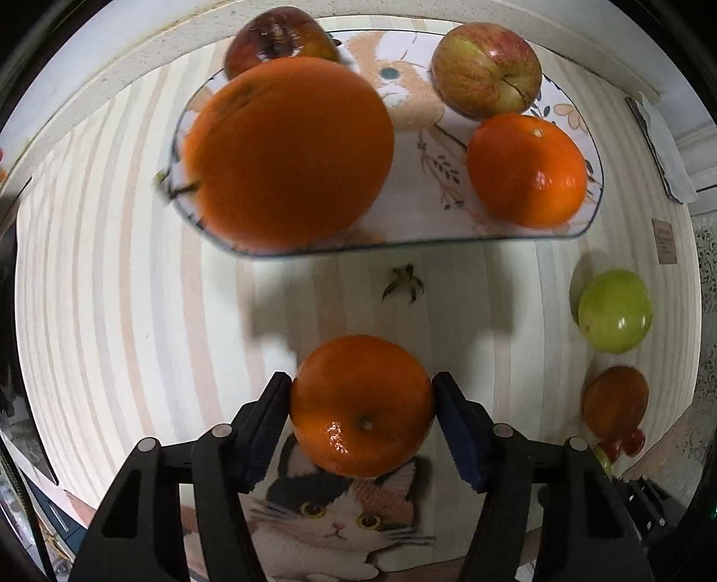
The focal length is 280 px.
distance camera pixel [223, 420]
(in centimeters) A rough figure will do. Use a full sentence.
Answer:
Along the camera's viewing axis, pixel [223, 420] is 14 centimetres out.
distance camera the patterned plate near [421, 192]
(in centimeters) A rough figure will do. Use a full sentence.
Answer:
Along the camera's viewing axis, the patterned plate near [421, 192] is 13 centimetres out.
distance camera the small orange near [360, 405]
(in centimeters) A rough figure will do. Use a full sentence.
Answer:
Along the camera's viewing axis, the small orange near [360, 405] is 9 centimetres out.
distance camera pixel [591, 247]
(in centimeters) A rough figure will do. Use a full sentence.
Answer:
Along the camera's viewing axis, pixel [591, 247] is 14 centimetres out.
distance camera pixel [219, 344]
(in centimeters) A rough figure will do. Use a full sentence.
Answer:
Along the camera's viewing axis, pixel [219, 344] is 14 centimetres out.
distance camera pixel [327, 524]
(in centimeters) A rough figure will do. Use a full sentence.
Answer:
Along the camera's viewing axis, pixel [327, 524] is 14 centimetres out.
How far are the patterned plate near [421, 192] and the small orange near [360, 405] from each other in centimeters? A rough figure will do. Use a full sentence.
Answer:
The small orange near [360, 405] lies at a distance from the patterned plate near [421, 192] of about 11 centimetres.
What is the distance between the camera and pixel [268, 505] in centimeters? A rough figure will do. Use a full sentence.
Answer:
Relative to the camera, pixel [268, 505] sits at a depth of 14 centimetres.
